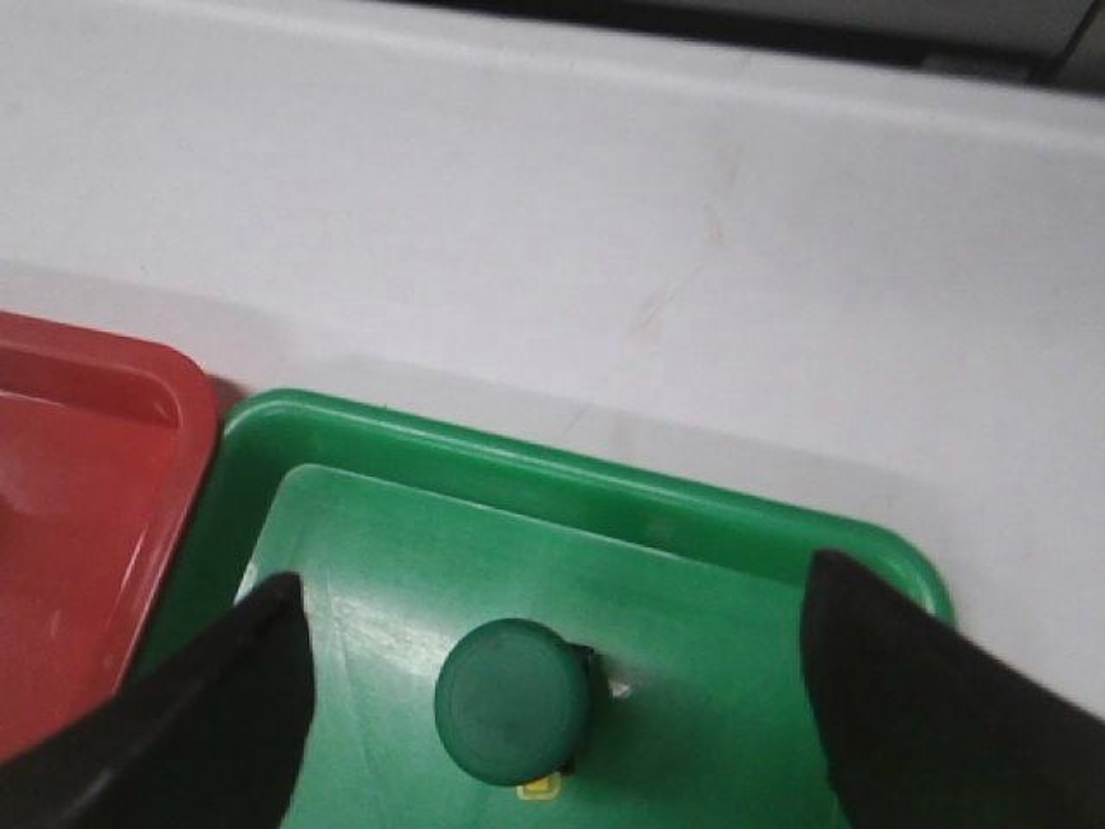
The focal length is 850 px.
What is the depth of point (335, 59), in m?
0.386
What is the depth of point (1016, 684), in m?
0.080
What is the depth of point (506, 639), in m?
0.215
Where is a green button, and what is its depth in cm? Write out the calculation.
Position in the image: (511, 695)
Endpoints: (440, 667), (581, 738)
Apparent size = sqrt((581 - 440)^2 + (738 - 667)^2) = 158 px
True size: about 3.9 cm
Depth = focal length * true size / apparent size = 850 * 3.9 / 158 = 21.0 cm
